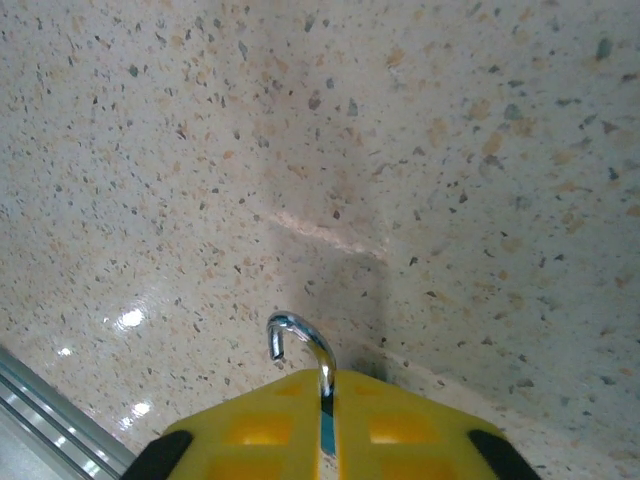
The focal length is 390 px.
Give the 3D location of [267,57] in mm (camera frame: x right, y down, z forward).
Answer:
(-13, -45, 94)

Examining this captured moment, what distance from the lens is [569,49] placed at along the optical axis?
66mm

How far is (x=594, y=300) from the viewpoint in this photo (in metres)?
0.077

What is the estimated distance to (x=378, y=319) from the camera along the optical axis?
10.3cm

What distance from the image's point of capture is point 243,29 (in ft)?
0.310

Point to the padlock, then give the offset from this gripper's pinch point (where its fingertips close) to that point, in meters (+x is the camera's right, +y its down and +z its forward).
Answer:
(305, 338), offset (-0.006, -0.010, 0.011)

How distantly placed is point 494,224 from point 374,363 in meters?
0.051

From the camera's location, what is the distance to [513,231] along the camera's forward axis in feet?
0.262

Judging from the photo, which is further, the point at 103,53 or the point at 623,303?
the point at 103,53

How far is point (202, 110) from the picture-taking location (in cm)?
10.9

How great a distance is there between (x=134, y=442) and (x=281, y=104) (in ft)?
0.629

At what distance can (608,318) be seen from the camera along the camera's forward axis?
7.6 cm

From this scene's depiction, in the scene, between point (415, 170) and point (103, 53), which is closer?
point (415, 170)

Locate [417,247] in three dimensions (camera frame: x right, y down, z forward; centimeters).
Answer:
(2.2, 0.1, 9.1)

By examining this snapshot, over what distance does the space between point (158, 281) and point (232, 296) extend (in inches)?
1.42

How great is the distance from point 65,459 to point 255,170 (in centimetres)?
27.1

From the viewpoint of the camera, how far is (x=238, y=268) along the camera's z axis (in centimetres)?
12.2
